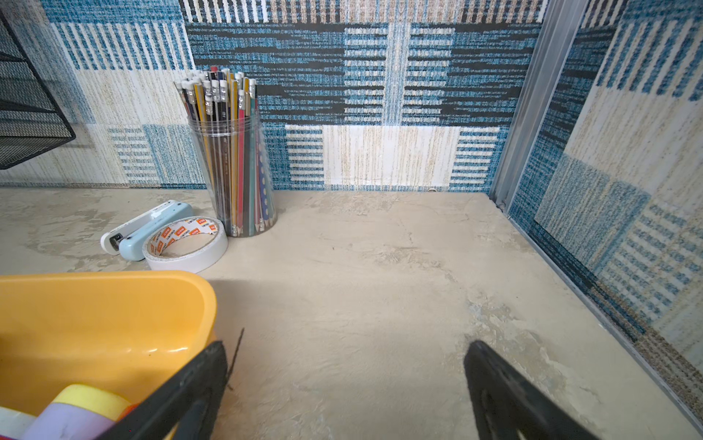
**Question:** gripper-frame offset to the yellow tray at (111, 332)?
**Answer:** left by 207 mm, down by 91 mm, forward by 86 mm

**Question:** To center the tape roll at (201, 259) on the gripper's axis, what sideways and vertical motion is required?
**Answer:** left by 176 mm, down by 85 mm

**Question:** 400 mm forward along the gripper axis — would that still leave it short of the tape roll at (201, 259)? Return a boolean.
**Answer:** false

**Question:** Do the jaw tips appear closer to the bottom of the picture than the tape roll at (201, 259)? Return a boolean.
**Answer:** true

